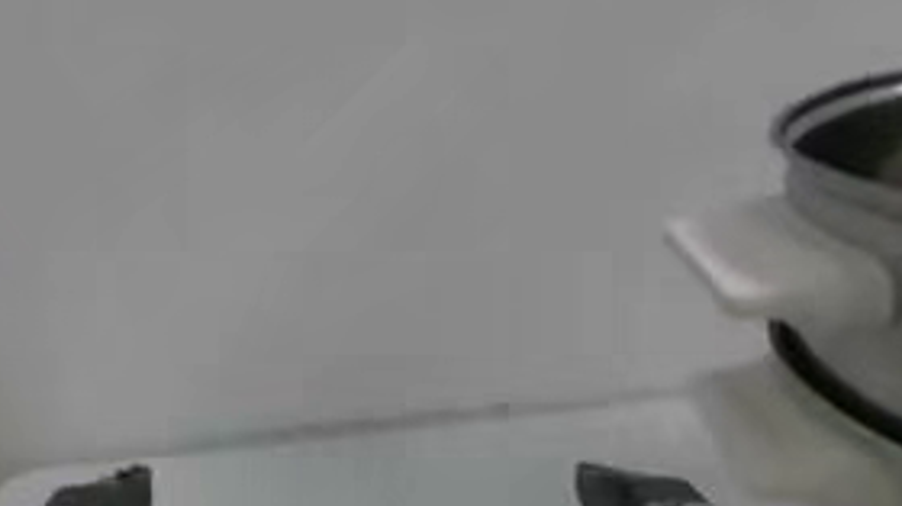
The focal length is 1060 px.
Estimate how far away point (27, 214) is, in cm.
64.2
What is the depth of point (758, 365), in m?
0.371
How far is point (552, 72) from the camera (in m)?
0.614
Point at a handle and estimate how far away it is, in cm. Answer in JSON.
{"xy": [777, 269], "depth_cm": 30.6}
